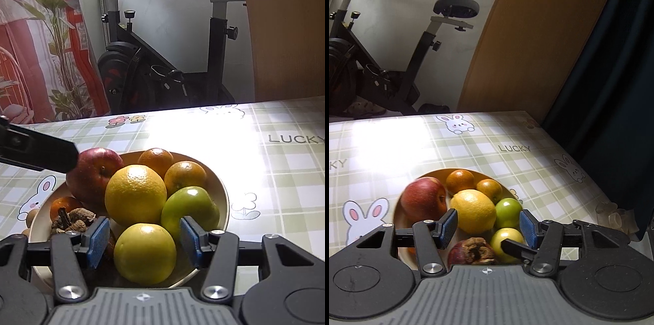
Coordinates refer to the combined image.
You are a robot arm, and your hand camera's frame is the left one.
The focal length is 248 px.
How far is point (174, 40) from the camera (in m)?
1.277
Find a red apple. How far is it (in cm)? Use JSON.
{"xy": [92, 174], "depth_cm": 24.6}
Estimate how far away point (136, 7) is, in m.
1.279
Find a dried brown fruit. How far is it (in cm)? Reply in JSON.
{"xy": [74, 217], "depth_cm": 18.2}
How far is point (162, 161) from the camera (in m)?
0.257
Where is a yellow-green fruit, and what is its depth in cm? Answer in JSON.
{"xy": [145, 254], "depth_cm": 14.4}
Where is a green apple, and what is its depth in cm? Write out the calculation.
Pixel: (190, 207)
Opposite edges: (160, 221), (214, 202)
Apparent span = √((214 − 160)² + (221 − 202)²) = 57 px
Actual span ≈ 4.6 cm
Depth = focal length × actual span / apparent span = 248 × 4.6 / 57 = 20.0 cm
